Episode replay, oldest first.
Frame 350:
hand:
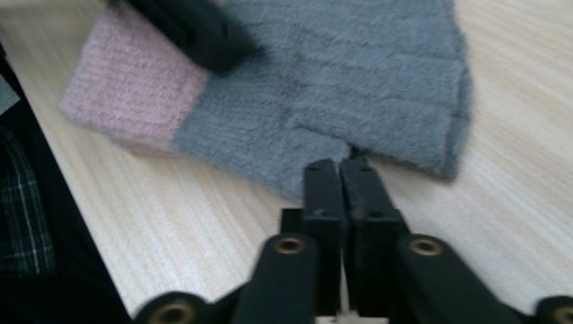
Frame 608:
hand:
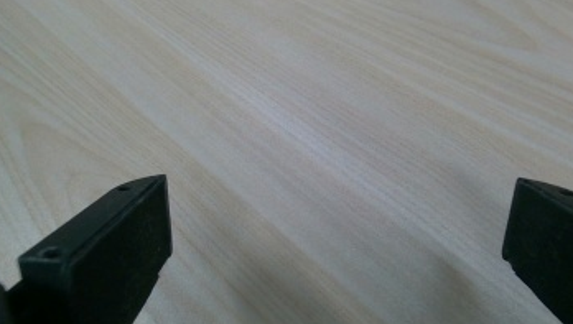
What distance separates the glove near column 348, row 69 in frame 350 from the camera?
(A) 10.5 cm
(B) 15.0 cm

(B) 15.0 cm

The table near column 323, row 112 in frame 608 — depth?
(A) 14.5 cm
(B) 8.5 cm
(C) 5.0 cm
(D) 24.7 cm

(A) 14.5 cm

